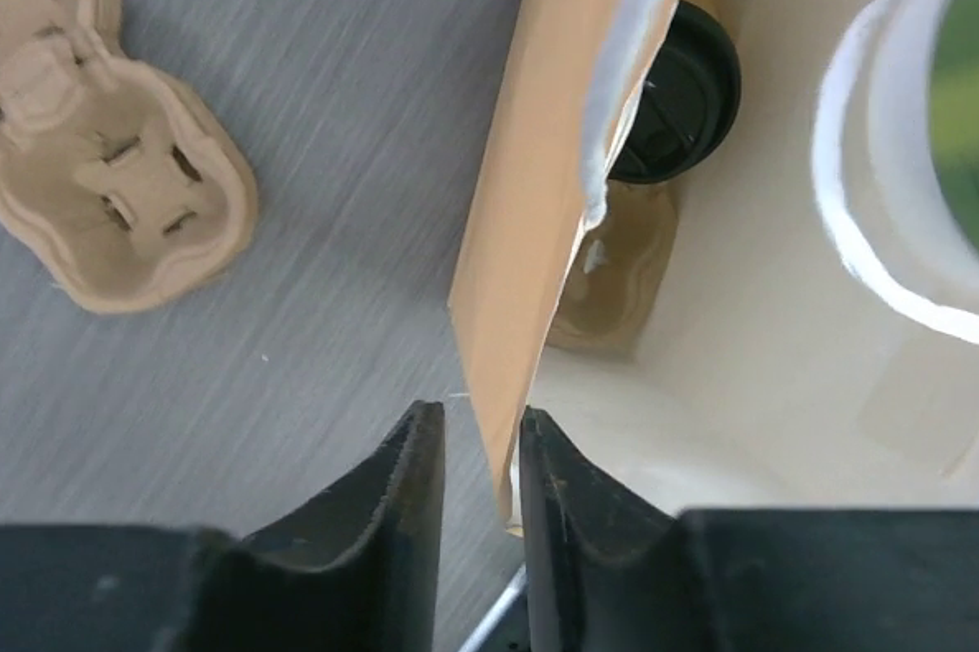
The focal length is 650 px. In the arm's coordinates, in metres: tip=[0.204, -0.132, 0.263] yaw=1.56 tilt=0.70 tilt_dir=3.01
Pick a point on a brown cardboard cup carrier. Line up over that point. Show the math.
Brown cardboard cup carrier: pixel (109, 167)
Going straight down, the gripper lands at: (441, 289)
Gap right in the image ≈ -0.172 m
Gap up in the image ≈ 0.069 m
Image right, in the arm's axes = (cos(yaw), sin(yaw)) = (cos(1.56), sin(1.56)) = (0.011, 1.000)
Image up, in the arm's axes = (-sin(yaw), cos(yaw)) = (-1.000, 0.011)
Move = gap right · image right + gap up · image up = -0.172 · (0.011, 1.000) + 0.069 · (-1.000, 0.011) = (-0.071, -0.171) m
New position = tip + move = (0.204, -0.132) + (-0.071, -0.171) = (0.133, -0.303) m
Distance to move = √((-0.071)² + (-0.171)²) = 0.185 m
Lined up to begin with (within 0.02 m)? 0.185 ≥ 0.02, so no
